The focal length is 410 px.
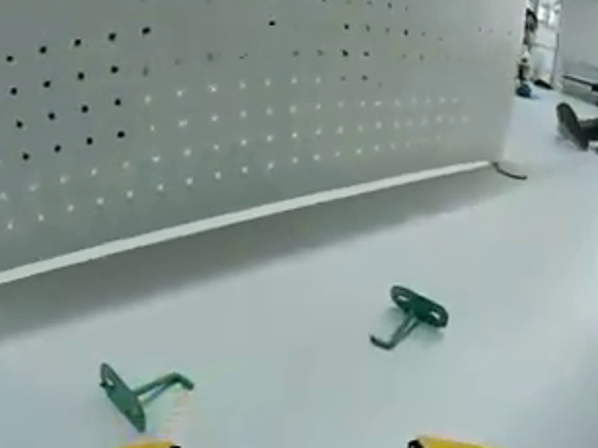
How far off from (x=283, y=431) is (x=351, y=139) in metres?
0.300

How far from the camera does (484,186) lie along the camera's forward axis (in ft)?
1.636

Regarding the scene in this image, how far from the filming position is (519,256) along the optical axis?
352 millimetres

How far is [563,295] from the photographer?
299 millimetres

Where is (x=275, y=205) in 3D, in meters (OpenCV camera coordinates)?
(-0.023, -0.018, 0.400)

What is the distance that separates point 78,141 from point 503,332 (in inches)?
13.47

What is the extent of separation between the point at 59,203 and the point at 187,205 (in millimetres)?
113

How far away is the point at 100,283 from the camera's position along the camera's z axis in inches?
11.55

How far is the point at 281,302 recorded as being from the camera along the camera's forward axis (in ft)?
0.934

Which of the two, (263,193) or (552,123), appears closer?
(263,193)

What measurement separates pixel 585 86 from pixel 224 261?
226.5 cm

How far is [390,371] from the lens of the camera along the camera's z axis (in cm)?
23.2

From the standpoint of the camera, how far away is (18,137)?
0.248 metres

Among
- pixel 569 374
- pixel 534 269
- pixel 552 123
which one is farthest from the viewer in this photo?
pixel 552 123

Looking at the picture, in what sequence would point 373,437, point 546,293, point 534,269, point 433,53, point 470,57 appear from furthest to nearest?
1. point 470,57
2. point 433,53
3. point 534,269
4. point 546,293
5. point 373,437

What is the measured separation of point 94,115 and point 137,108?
1.34 inches

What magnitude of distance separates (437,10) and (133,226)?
15.08 inches

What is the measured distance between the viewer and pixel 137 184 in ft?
1.043

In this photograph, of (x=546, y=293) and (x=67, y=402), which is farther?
(x=546, y=293)

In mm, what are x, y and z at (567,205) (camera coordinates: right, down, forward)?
(358, -31, 466)

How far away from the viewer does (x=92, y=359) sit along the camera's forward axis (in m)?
0.225

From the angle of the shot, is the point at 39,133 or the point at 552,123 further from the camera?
the point at 552,123

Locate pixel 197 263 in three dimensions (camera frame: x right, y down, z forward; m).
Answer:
(-0.081, 0.031, 0.322)
